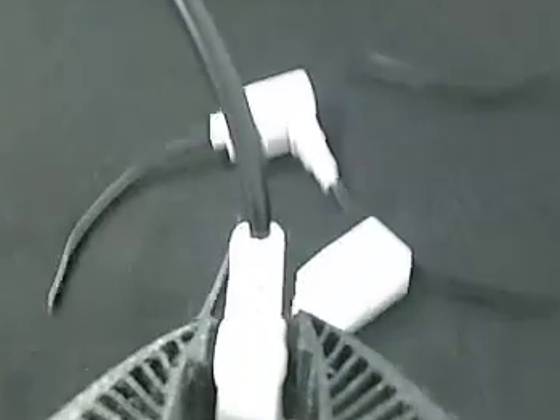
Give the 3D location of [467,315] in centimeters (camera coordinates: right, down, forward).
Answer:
(8.3, 4.7, 32.4)

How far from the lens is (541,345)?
313mm

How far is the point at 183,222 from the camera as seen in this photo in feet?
1.199

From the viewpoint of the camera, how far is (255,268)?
0.411 ft

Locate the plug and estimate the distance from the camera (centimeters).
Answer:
[252,385], 11.5 centimeters

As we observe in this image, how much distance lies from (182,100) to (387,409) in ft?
1.088

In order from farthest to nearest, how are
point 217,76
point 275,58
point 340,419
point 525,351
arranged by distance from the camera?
point 275,58
point 525,351
point 217,76
point 340,419

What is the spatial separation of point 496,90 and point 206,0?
7.32 inches

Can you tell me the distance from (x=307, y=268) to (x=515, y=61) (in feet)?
0.576

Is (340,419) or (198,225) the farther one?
(198,225)

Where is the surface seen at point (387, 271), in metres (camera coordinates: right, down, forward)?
(0.048, 0.028, 0.326)

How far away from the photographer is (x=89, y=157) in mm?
395

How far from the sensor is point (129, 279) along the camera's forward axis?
351 mm

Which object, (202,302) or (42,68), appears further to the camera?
(42,68)

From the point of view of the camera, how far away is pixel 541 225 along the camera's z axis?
1.130ft

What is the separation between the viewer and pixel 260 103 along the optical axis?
0.383m

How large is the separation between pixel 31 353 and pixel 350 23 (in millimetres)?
253

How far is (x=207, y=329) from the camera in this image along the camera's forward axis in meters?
0.119
